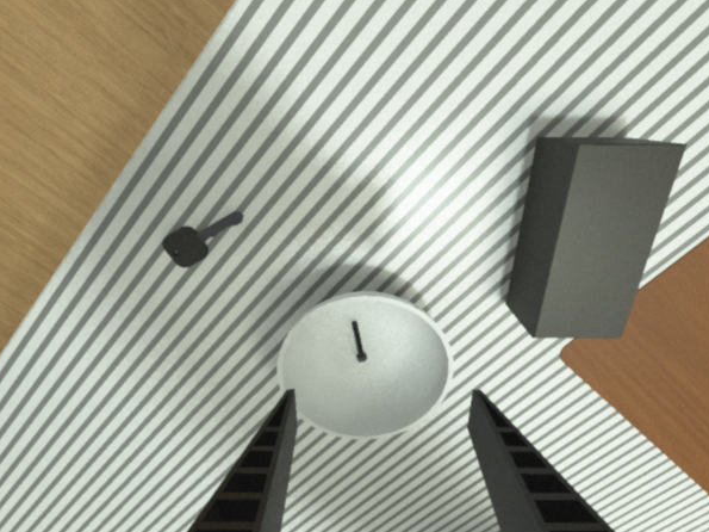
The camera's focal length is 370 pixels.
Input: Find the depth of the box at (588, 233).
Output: Estimated at 18.7 cm.
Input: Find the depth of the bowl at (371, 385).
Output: Estimated at 26.6 cm.
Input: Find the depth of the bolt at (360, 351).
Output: Estimated at 25.1 cm.
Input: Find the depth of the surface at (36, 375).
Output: Estimated at 26.6 cm.
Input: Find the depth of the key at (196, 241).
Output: Estimated at 22.5 cm.
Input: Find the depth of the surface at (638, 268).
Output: Estimated at 19.5 cm.
